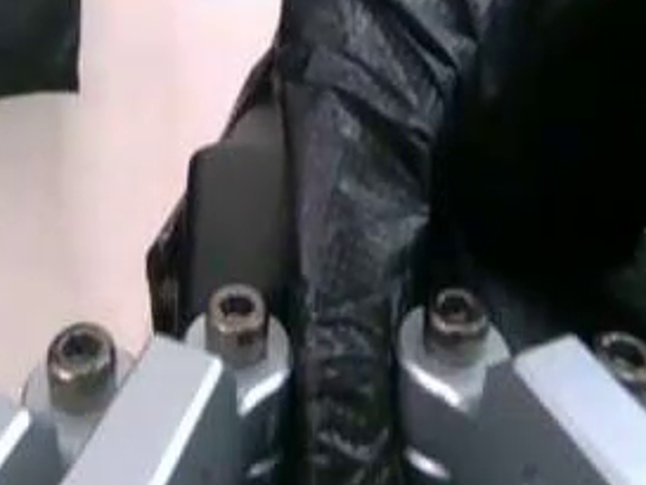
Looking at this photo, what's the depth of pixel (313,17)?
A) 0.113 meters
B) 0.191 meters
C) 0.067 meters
A)
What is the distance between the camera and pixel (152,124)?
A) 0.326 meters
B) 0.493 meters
B)
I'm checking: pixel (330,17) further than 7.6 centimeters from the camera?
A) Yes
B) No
A)
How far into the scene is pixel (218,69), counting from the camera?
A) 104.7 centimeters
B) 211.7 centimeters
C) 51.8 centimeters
C)
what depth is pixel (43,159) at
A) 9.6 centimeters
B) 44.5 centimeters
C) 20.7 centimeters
B)
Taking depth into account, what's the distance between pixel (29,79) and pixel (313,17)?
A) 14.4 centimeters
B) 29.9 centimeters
B)
